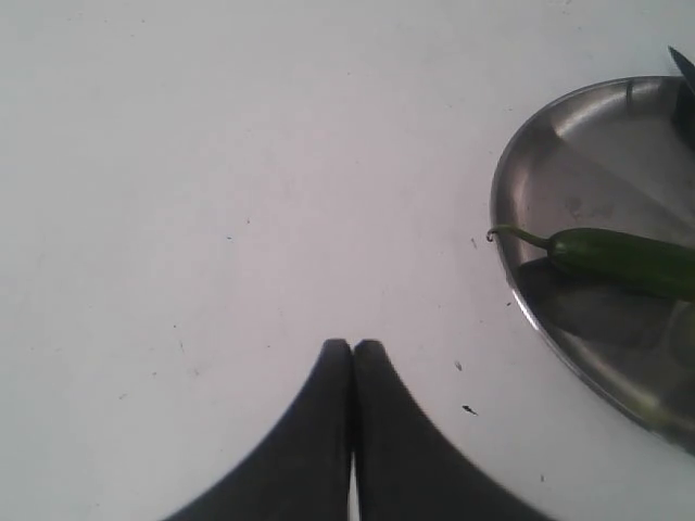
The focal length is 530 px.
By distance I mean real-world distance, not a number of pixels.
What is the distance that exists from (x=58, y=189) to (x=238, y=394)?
189mm

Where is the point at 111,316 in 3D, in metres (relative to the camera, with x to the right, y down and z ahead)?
(-0.127, 0.043, 0.292)

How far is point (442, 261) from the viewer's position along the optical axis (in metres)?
0.305

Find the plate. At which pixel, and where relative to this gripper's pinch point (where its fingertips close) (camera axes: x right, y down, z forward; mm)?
(543, 141), offset (123, -92, 219)

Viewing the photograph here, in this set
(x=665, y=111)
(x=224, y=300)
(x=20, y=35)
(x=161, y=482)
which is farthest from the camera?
(x=20, y=35)

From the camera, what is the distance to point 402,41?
0.427 metres

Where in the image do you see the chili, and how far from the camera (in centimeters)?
(619, 258), 27.7 centimeters

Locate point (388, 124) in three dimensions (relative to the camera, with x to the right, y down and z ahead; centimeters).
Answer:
(2.9, -7.8, 37.2)

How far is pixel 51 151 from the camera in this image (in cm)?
36.6

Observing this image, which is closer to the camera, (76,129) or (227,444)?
(227,444)

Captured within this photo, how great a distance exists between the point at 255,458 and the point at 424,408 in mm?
198

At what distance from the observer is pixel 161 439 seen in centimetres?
25.4

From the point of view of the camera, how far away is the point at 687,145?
1.094 feet

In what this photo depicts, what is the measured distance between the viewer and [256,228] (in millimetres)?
323

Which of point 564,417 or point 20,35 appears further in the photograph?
point 20,35

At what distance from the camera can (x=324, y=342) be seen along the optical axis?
27.8cm

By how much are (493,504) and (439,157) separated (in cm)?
30.5

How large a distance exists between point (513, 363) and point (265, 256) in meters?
0.146

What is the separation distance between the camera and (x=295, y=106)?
385 mm
